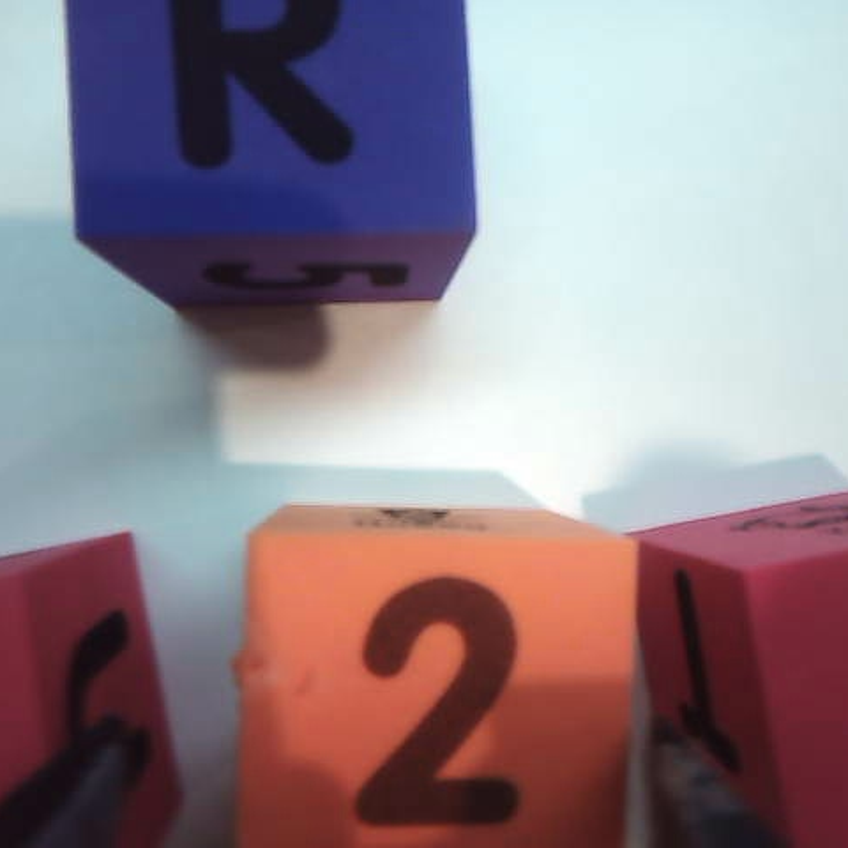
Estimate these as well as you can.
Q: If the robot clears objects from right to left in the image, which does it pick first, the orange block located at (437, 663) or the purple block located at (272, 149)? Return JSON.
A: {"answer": "the orange block"}
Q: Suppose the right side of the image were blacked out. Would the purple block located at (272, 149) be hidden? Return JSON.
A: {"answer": "no"}
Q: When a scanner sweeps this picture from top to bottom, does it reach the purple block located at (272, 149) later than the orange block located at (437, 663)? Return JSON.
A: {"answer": "no"}
